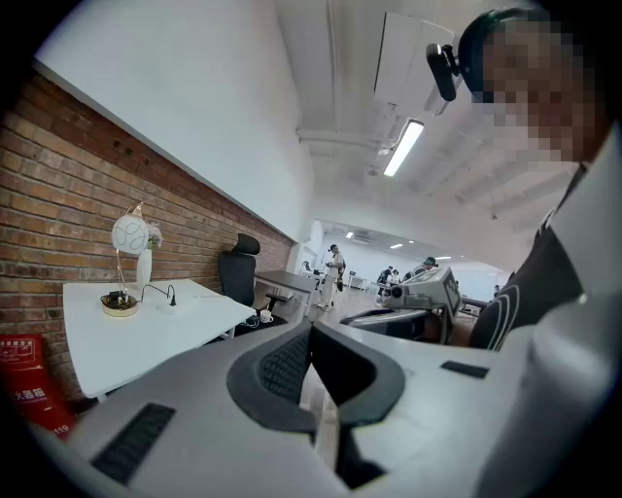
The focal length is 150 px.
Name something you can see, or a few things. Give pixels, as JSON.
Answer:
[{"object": "small white power strip", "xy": [173, 310]}]

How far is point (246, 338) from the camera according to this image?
0.075 meters

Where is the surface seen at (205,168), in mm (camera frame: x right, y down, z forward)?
(-636, -492, 707)

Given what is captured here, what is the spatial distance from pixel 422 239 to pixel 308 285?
3.053 metres

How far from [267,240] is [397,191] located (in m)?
3.237

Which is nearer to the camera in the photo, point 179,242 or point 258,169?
point 179,242

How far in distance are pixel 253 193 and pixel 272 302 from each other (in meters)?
1.120

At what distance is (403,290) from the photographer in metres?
0.197

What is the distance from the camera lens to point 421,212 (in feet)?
10.144

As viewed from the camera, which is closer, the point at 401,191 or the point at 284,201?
the point at 284,201

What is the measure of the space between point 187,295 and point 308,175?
2981mm

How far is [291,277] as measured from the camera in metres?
2.309

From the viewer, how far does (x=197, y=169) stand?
65.7 centimetres

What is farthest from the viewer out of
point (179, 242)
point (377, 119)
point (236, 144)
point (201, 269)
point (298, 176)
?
point (298, 176)

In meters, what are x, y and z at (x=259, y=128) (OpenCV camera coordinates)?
(-0.457, -1.085, 1.053)

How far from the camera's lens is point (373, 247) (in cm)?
464.4

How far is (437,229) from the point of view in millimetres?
3012

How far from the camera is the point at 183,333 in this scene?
38.7 cm
